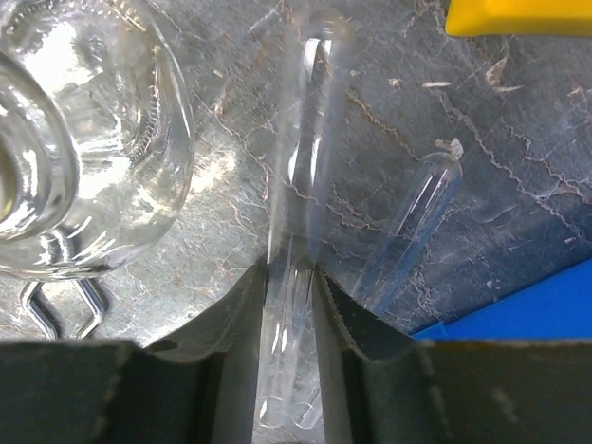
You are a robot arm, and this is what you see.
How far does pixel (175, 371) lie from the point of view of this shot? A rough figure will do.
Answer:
0.04 m
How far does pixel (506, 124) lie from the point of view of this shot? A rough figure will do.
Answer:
0.12 m
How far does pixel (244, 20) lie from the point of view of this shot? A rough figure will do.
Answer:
0.10 m
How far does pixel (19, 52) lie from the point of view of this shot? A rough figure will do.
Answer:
0.11 m
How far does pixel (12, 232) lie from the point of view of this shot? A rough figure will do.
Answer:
0.07 m
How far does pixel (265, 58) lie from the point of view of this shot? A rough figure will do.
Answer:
0.11 m
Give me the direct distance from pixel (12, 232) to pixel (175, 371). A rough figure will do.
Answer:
0.05 m
